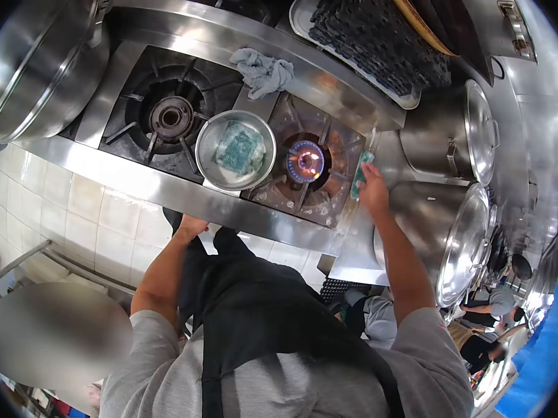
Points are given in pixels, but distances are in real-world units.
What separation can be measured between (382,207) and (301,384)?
1.531 ft

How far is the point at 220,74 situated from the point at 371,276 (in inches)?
33.04

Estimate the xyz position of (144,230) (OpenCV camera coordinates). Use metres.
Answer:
(-0.816, 0.134, 1.115)

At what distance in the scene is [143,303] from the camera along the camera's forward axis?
11.74 inches

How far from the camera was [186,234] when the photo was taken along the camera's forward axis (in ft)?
1.686

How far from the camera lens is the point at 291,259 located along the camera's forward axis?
1446 mm

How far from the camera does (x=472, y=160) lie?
0.404 meters

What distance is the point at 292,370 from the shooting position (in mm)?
186

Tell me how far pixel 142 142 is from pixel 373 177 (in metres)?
0.601

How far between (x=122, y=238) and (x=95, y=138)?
0.952m

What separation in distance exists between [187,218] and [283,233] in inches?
10.90

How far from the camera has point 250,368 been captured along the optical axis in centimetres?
18.4

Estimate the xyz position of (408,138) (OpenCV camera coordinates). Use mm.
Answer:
(462, -248, 634)

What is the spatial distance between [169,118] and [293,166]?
371mm

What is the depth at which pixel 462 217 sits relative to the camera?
0.400m

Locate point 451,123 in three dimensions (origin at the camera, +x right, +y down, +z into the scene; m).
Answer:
(0.505, -0.245, 0.432)

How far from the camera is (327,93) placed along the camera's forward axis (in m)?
0.531

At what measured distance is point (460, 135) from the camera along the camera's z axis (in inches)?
16.59
